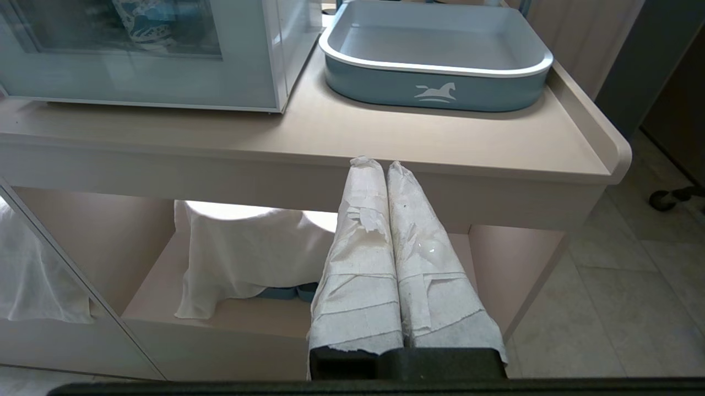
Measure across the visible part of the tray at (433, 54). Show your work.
True size ≈ 32.9 cm
Edges: (322, 48), (552, 62)
Size in the image = sqrt((552 - 322)^2 + (62 - 48)^2) = 230 px
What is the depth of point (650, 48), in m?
1.732
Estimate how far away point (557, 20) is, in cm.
93.5
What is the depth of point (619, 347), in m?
1.196
